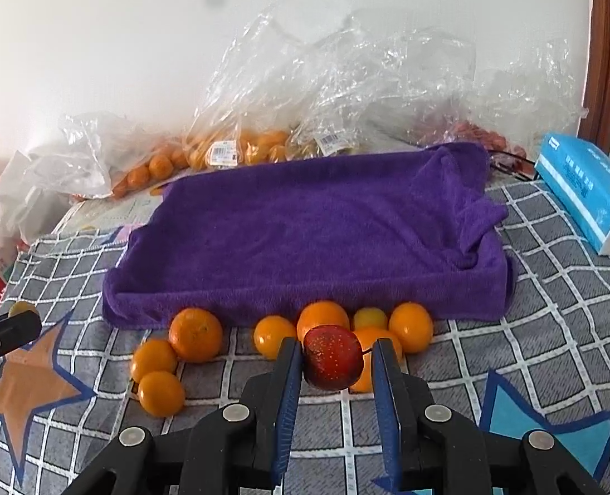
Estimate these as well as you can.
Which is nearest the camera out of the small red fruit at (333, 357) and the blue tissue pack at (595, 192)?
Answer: The small red fruit
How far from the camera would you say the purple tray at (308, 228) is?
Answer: 0.345 m
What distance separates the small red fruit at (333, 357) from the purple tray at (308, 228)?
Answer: 0.243 m
